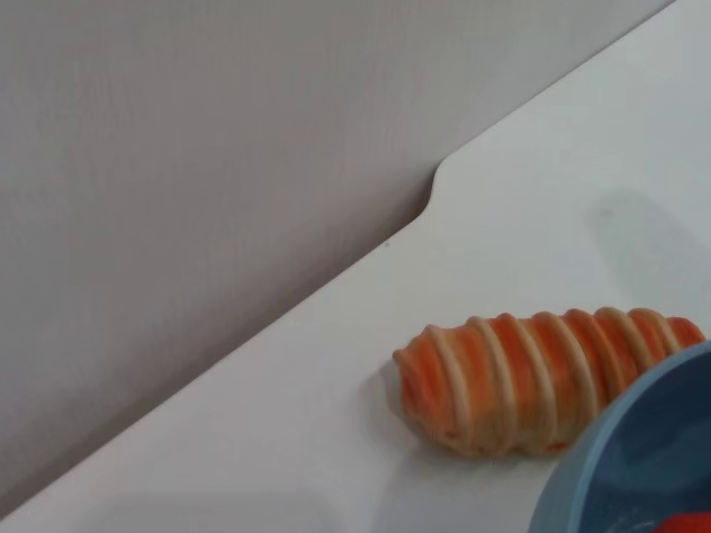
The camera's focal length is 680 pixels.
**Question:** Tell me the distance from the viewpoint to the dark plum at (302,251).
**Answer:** No dark plum in view.

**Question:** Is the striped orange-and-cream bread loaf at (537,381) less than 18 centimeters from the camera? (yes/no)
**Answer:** No.

